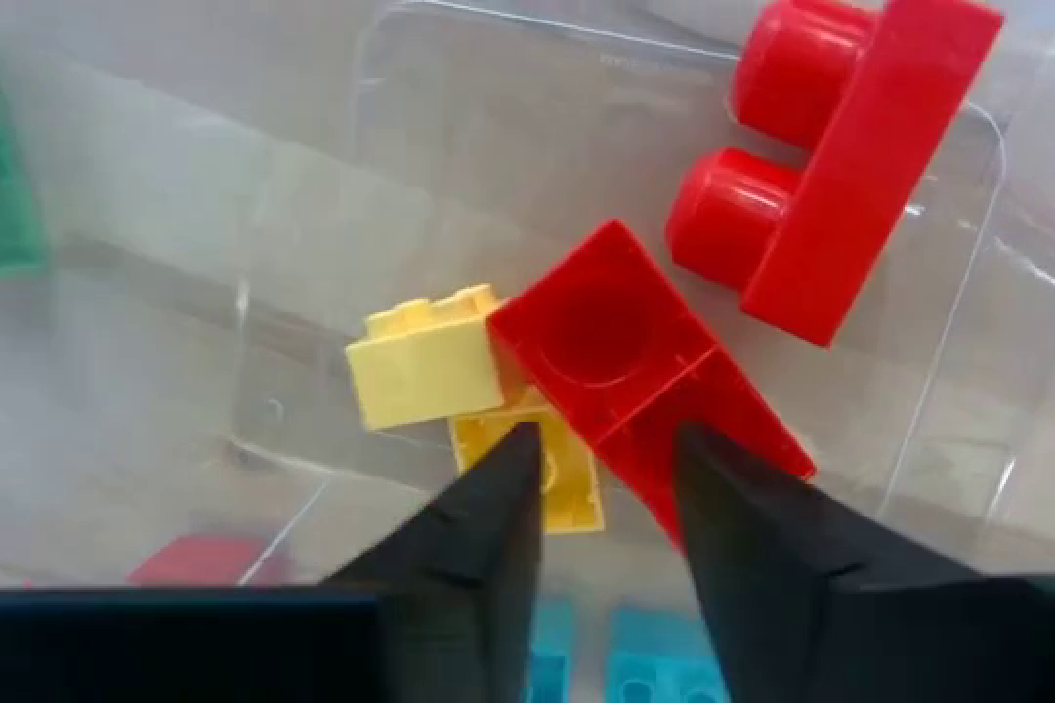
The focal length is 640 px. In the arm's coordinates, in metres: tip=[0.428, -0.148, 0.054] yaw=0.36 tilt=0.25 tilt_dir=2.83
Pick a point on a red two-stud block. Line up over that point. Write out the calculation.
Red two-stud block: pixel (608, 340)
Going straight down, the gripper lands at: (627, 439)
Offset right in the picture ≈ -0.004 m
Offset up in the picture ≈ 0.018 m
Picture right, in the arm's axes = (cos(yaw), sin(yaw)) = (cos(0.36), sin(0.36)) = (0.936, 0.352)
Picture up, in the arm's axes = (-sin(yaw), cos(yaw)) = (-0.352, 0.936)
Move = offset right · picture right + offset up · picture up = -0.004 · (0.936, 0.352) + 0.018 · (-0.352, 0.936) = (-0.010, 0.015) m
New position = tip + move = (0.428, -0.148) + (-0.010, 0.015) = (0.418, -0.133) m
Distance to move = √((-0.010)² + 0.015²) = 0.018 m
Already lined up (within 0.02 m)? 0.018 < 0.02, so yes
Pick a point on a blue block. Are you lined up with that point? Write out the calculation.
Blue block: pixel (661, 662)
Going straight down, the gripper lands at: (627, 439)
Offset right in the picture ≈ 0.008 m
Offset up in the picture ≈ -0.072 m
Picture right, in the arm's axes = (cos(yaw), sin(yaw)) = (cos(0.36), sin(0.36)) = (0.936, 0.352)
Picture up, in the arm's axes = (-sin(yaw), cos(yaw)) = (-0.352, 0.936)
Move = offset right · picture right + offset up · picture up = 0.008 · (0.936, 0.352) + (-0.072) · (-0.352, 0.936) = (0.033, -0.065) m
New position = tip + move = (0.428, -0.148) + (0.033, -0.065) = (0.461, -0.213) m
Distance to move = √(0.033² + (-0.065)²) = 0.073 m
Lined up (within 0.02 m)? 0.073 ≥ 0.02, so no
